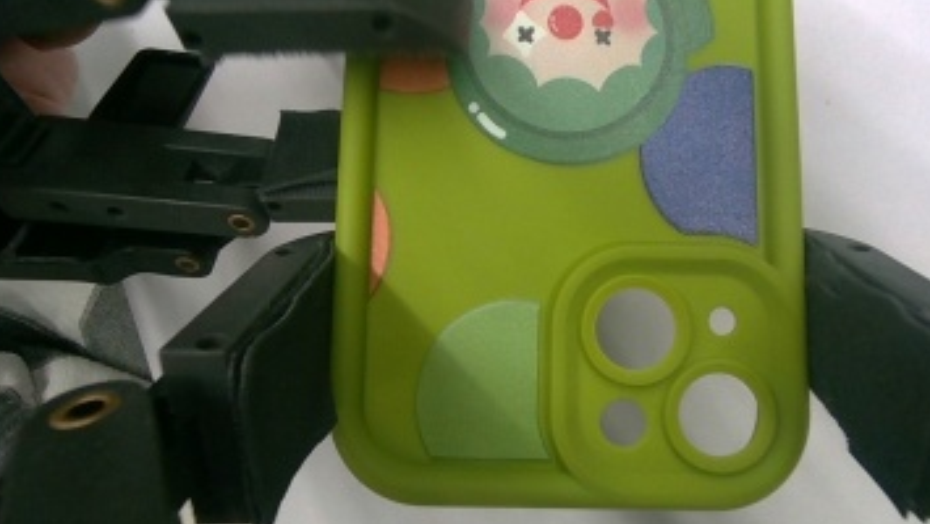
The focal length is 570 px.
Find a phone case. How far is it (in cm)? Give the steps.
Position in the image: (572, 323)
Edges: (339, 209), (797, 209)
Span in the image = 797 - 339 = 458 px
Real span: about 6.6 cm
Distance = focal length * real span / span in the image = 570 * 6.6 / 458 = 8.2 cm
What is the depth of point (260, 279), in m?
0.07
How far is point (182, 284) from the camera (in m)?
0.20
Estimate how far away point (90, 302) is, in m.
0.21
